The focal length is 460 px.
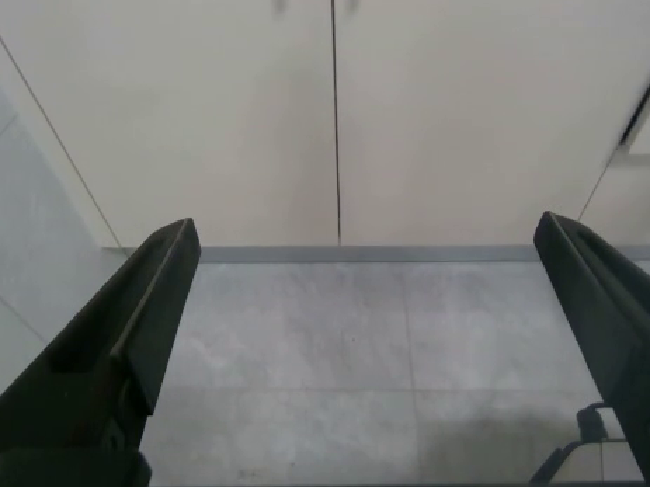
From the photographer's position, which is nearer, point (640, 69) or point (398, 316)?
point (640, 69)

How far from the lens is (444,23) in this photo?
21.51 inches

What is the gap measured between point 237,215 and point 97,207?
243 mm

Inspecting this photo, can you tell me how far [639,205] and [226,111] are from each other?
70.3 cm

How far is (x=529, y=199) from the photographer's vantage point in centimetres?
76.9

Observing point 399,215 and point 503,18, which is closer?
point 503,18

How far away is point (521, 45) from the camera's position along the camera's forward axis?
56.5 centimetres

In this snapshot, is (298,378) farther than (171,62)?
Yes

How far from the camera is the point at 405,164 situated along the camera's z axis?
28.25 inches

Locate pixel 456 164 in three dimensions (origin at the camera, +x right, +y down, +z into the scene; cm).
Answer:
(20.9, -12.4, 71.5)

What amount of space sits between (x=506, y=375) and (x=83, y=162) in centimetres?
80.2

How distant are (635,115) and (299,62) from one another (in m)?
0.49

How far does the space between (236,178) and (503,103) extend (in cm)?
41.8

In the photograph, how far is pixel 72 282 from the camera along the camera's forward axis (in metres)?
0.79

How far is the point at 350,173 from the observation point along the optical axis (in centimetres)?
73.3

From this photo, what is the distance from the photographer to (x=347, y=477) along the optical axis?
71.7 centimetres

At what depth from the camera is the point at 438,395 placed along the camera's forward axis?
2.617 feet

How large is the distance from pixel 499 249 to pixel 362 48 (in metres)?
0.56

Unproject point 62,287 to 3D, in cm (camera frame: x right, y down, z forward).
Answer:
(-43.7, 7.3, 76.6)

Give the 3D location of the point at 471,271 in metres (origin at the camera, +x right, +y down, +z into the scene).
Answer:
(0.314, 0.060, 0.971)

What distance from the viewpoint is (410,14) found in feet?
1.77
